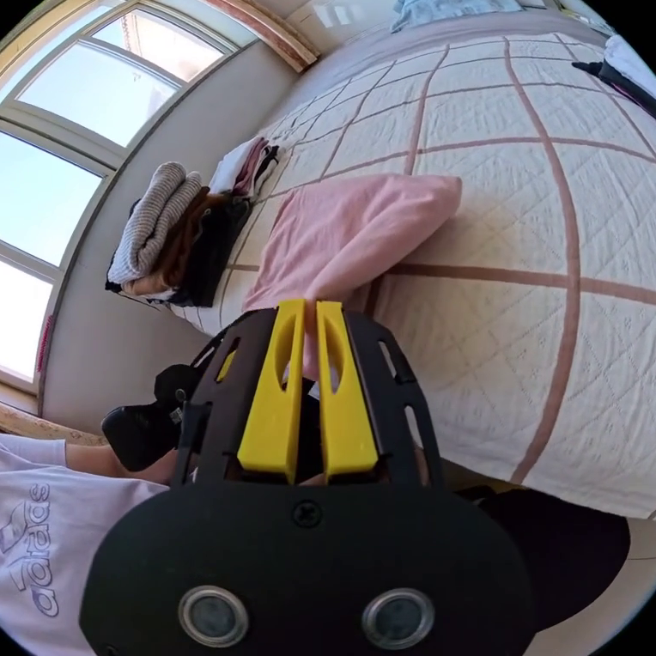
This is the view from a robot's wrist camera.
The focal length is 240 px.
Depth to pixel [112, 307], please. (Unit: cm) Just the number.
77.4
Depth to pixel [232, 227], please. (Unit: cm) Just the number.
46.9
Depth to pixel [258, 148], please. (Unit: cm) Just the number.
48.3
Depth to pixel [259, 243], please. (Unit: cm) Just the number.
39.7
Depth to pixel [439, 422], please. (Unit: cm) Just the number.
16.8
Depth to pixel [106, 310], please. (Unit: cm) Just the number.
76.0
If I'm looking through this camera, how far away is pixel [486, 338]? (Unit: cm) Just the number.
14.9
